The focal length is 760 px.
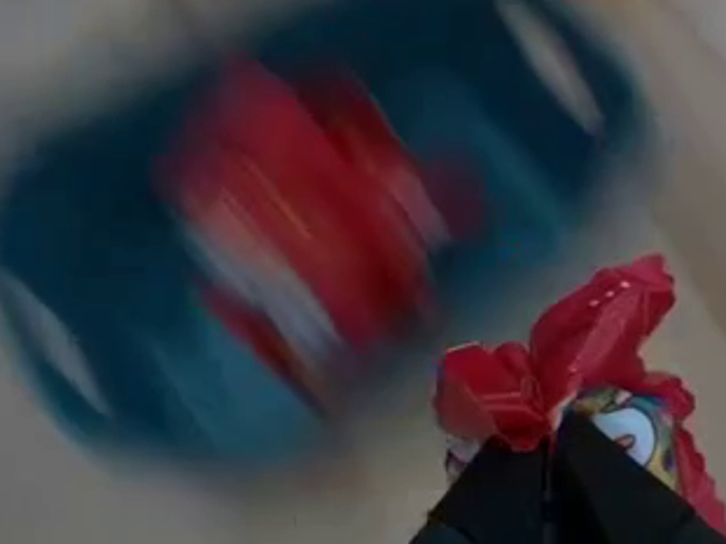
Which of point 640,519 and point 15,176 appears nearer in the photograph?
point 640,519

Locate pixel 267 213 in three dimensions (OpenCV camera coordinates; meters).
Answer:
(-0.029, -0.018, 0.242)

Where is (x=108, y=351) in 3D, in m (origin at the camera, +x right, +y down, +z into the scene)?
(-0.072, 0.023, 0.228)

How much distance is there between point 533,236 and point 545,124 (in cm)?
4.1

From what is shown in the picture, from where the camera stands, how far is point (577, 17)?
0.262 m

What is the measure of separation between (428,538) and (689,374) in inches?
6.17

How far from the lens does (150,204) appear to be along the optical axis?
249 mm

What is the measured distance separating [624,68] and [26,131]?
200 millimetres

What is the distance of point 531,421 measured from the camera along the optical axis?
0.098 metres

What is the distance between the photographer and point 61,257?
0.244 metres

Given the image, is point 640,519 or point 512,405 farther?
point 512,405

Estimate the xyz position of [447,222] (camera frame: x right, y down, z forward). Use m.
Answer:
(0.026, -0.015, 0.232)

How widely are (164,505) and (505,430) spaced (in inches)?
5.38

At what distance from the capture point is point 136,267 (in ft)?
0.785

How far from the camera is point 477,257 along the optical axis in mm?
225

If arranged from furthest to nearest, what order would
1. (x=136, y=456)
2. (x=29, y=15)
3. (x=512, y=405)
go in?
1. (x=29, y=15)
2. (x=136, y=456)
3. (x=512, y=405)

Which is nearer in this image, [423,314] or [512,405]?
[512,405]

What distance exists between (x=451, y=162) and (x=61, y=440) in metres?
0.139

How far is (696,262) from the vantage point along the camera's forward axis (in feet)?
0.707

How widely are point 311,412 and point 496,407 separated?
116mm

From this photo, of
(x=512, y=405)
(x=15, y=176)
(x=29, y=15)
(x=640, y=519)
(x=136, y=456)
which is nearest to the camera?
(x=640, y=519)

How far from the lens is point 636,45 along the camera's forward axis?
9.98 inches

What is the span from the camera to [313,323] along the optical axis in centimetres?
22.3
